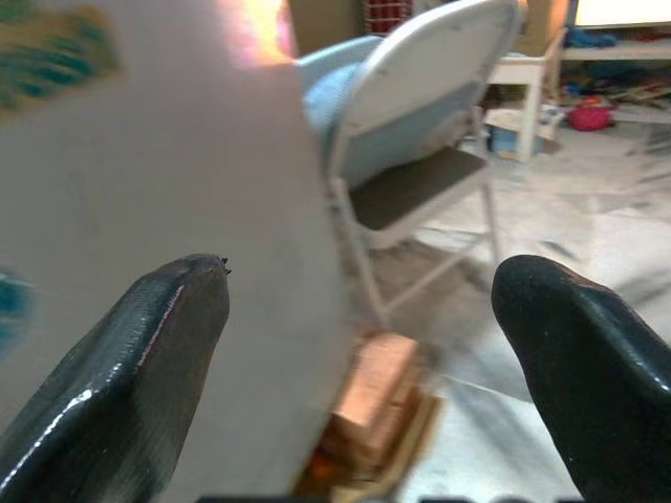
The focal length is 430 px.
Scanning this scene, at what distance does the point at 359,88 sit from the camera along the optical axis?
634 mm

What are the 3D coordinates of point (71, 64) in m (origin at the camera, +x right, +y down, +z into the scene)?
(-0.175, -0.123, 0.279)

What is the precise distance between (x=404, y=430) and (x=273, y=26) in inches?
29.40

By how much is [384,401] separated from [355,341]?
122 mm

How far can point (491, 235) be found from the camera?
1086 millimetres

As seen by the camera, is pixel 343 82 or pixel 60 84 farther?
pixel 343 82

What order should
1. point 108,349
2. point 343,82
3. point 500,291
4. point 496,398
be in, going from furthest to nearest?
point 496,398
point 343,82
point 500,291
point 108,349

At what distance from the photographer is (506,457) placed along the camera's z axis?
0.821m

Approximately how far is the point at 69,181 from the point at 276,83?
27.6 centimetres

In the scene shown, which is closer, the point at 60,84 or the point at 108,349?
the point at 108,349

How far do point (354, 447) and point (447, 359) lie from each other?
0.345 m

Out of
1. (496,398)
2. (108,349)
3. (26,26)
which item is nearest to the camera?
(108,349)

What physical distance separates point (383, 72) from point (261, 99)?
0.245 metres

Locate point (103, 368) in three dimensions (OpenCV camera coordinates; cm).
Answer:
(-3.2, 1.6, 5.8)

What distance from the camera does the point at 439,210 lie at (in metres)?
0.891

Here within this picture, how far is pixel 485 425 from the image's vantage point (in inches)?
34.43

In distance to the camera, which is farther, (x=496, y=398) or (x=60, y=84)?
(x=496, y=398)

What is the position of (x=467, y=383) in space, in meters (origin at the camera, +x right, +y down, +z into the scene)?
(0.293, 0.298, 0.957)

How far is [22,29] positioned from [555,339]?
321 millimetres

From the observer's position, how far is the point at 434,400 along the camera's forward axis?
91.8cm

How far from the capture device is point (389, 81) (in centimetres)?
66.6

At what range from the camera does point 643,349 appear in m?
0.061

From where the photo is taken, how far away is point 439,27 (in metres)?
0.647
